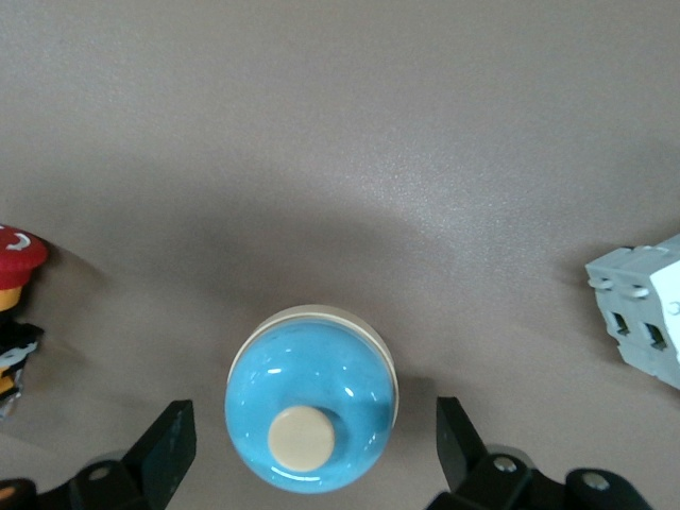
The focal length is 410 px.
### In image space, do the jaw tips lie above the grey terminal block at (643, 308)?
no

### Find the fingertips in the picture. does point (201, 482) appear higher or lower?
lower

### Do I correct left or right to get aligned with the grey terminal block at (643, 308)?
right

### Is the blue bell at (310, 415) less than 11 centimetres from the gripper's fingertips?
yes

